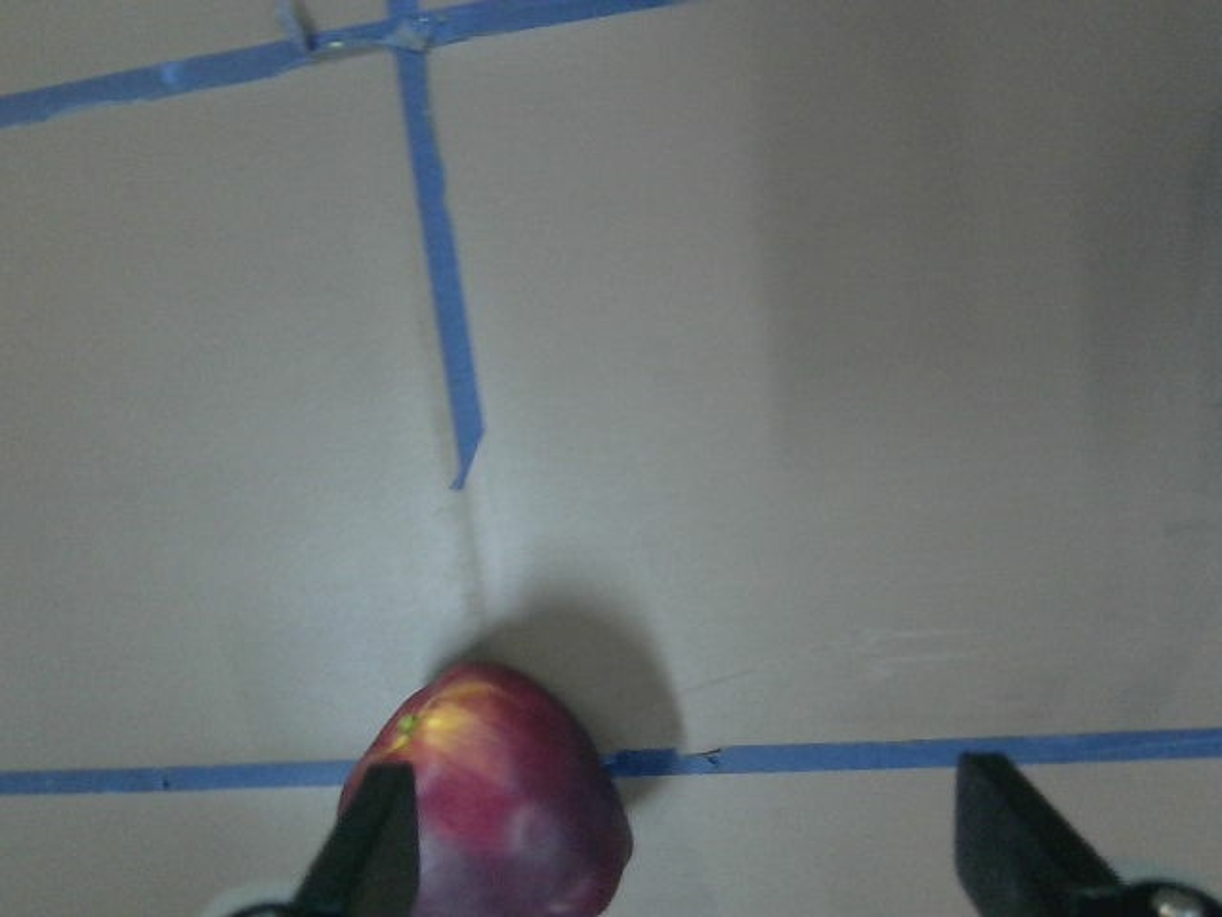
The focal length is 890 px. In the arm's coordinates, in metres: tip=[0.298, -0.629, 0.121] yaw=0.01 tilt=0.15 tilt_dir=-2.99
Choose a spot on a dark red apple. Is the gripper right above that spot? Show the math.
Dark red apple: at (524, 822)
Going straight down, the gripper lands at: (709, 590)
Error right in the image ≈ -0.055 m
Error up in the image ≈ -0.062 m
Image right, in the arm's axes = (cos(yaw), sin(yaw)) = (cos(0.01), sin(0.01)) = (1.000, 0.010)
Image up, in the arm's axes = (-sin(yaw), cos(yaw)) = (-0.010, 1.000)
Move = error right · image right + error up · image up = -0.055 · (1.000, 0.010) + (-0.062) · (-0.010, 1.000) = (-0.054, -0.063) m
Goal = tip + move = (0.298, -0.629) + (-0.054, -0.063) = (0.244, -0.692) m
Length of the move = √((-0.054)² + (-0.063)²) = 0.083 m
Lined up (within 0.02 m)? 0.083 ≥ 0.02, so no
